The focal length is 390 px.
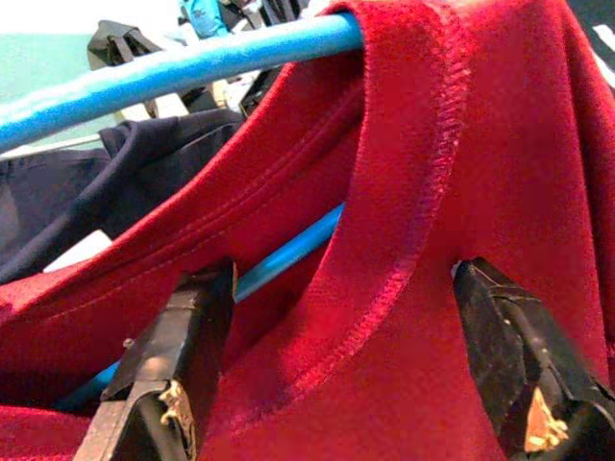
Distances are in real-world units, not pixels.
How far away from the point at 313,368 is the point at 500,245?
0.190ft

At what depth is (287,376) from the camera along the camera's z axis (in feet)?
0.324

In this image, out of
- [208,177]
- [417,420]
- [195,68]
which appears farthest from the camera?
[417,420]

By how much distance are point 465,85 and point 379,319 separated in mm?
52

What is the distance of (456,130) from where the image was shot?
2.86 inches

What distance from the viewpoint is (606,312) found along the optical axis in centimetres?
12.7

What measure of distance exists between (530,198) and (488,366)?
46 millimetres

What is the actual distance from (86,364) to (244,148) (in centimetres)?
7.5

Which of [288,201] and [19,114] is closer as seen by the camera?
[19,114]

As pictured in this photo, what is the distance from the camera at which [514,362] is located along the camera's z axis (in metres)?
0.071

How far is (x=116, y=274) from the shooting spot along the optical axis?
97 millimetres

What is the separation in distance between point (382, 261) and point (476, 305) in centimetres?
2.3

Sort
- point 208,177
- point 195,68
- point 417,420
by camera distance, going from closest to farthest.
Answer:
point 195,68
point 208,177
point 417,420

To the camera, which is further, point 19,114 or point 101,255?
point 101,255

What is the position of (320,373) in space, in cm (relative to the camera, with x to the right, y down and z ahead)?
(0.3, 3.6, 9.5)

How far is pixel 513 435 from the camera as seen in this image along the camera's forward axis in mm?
70

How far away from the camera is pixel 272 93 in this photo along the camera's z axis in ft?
0.262

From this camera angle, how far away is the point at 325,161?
0.312ft

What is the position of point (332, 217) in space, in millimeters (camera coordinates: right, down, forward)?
(6, -2, 100)

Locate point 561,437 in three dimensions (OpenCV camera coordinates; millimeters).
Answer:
(40, 34, 61)

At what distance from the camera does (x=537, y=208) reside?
102 mm

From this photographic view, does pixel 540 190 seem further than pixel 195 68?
Yes

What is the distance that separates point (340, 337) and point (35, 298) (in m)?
0.076
